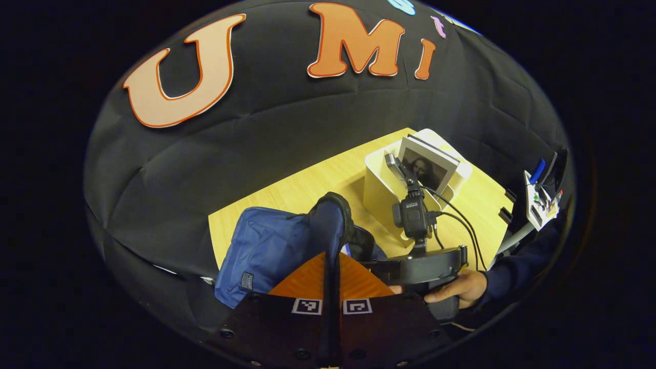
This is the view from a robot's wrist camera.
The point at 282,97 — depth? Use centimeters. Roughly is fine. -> The camera is separated from the point at 282,97 by 34cm.
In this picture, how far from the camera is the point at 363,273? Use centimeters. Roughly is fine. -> The camera sees the point at 363,273 at a depth of 10cm.
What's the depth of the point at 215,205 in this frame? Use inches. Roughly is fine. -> Relative to the camera, the point at 215,205 sits at a depth of 20in.
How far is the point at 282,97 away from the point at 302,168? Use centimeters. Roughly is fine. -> The 3D distance between the point at 282,97 and the point at 302,168 comes to 34cm.
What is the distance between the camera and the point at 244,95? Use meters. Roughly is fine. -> The point at 244,95 sits 0.29m from the camera.
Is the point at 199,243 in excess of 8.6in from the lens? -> yes
